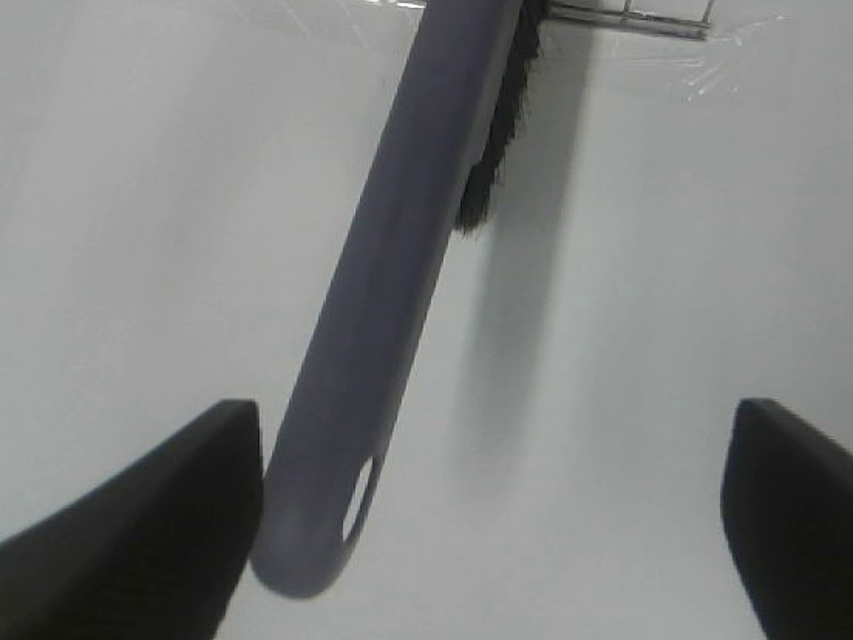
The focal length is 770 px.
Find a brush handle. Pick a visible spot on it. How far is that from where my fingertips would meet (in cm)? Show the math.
Where the fingertips would meet: pixel (496, 457), depth: about 12.0 cm
Brush handle: pixel (348, 391), depth: about 20.5 cm
Forward = object depth - fingertip depth = 20.5 - 12.0 = 8.5 cm
Right of the fingertips: about -3.9 cm
Down from the fingertips: about 0.5 cm
Straight-line distance = sqrt(forward^2 + right^2 + down^2) = sqrt(8.5^2 + (-3.9)^2 + 0.5^2) = 9.4 cm
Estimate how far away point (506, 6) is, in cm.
25.3
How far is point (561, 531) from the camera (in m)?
0.32
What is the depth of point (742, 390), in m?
0.33
